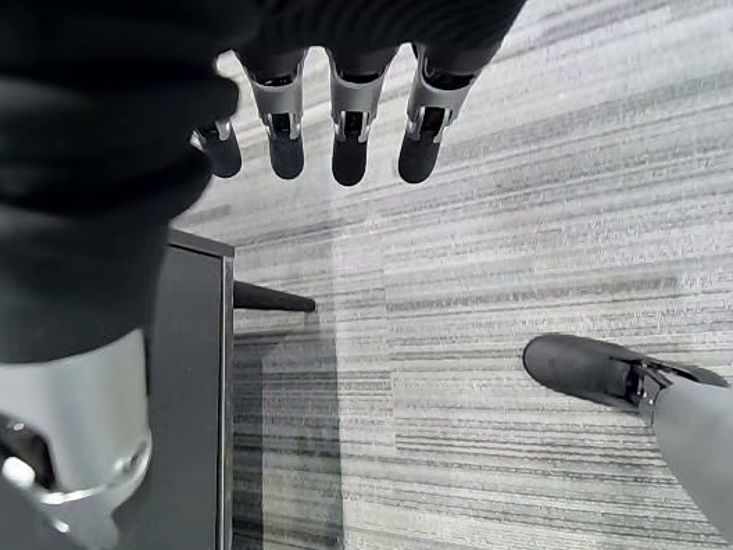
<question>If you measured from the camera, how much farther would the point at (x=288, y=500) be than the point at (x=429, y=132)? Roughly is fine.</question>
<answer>~474 mm</answer>
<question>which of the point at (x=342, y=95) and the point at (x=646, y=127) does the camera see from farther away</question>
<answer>the point at (x=646, y=127)</answer>
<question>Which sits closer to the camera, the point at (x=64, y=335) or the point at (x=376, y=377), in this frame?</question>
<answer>the point at (x=64, y=335)</answer>
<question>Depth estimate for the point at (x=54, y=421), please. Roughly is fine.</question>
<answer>~62 mm</answer>
